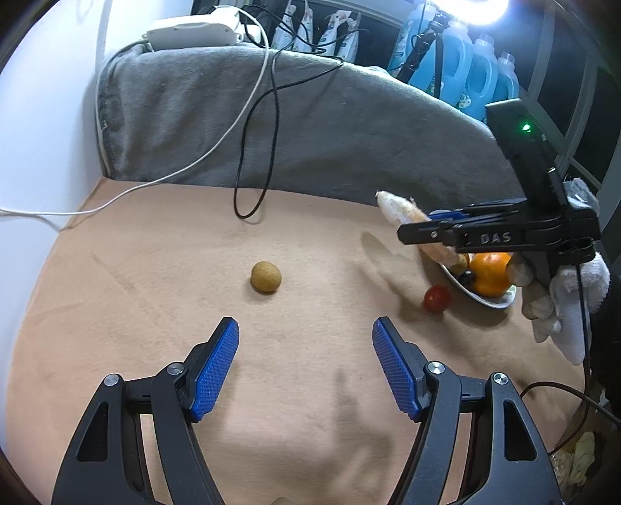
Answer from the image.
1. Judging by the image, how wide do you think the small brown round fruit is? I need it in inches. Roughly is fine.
1 inch.
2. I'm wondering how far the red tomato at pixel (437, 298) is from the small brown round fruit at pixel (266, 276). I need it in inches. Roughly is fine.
7 inches.
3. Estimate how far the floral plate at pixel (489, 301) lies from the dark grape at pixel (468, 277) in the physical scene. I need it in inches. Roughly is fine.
2 inches.
